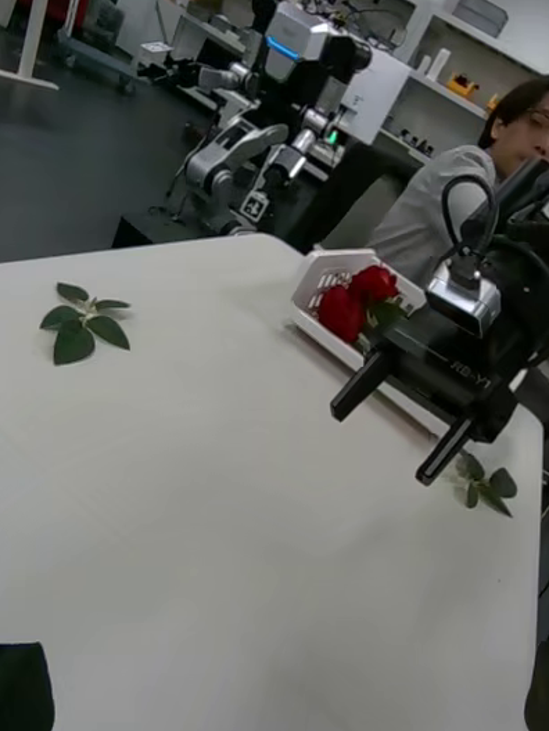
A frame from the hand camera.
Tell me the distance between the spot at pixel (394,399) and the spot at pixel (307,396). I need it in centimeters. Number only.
15

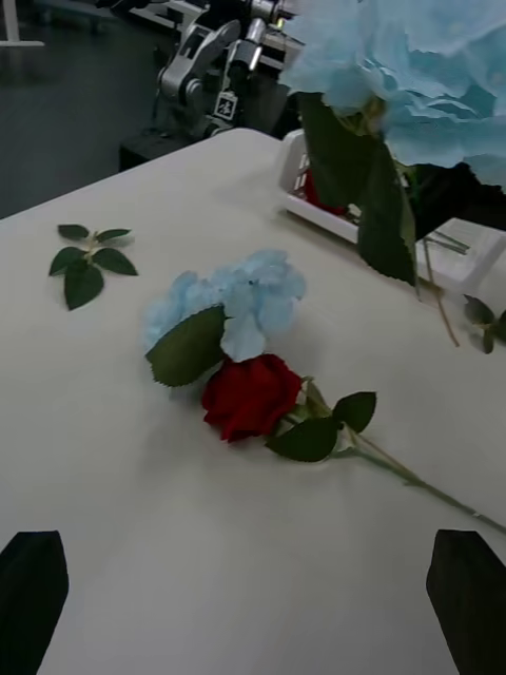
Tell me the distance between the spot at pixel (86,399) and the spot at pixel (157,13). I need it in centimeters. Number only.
644

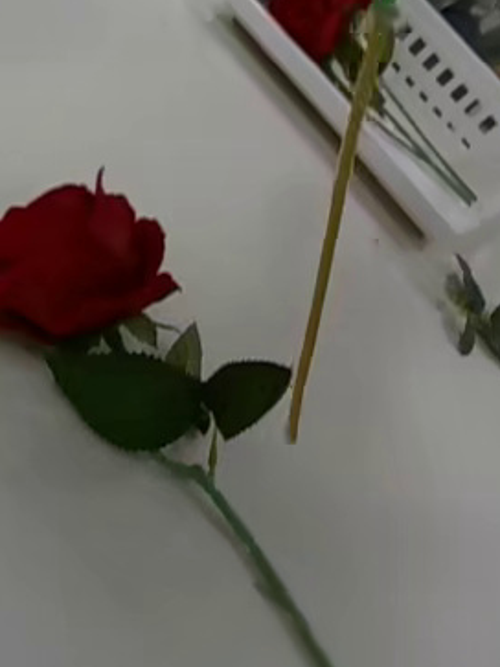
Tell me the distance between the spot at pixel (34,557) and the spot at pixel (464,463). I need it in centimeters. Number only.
33

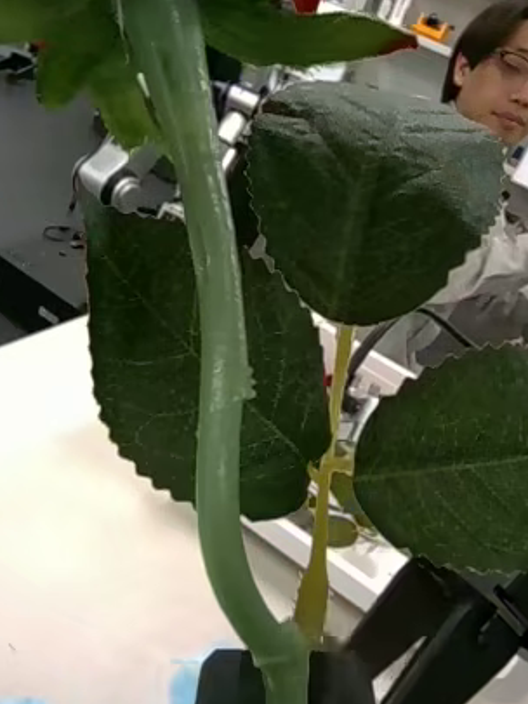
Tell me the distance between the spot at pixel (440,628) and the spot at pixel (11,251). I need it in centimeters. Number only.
222

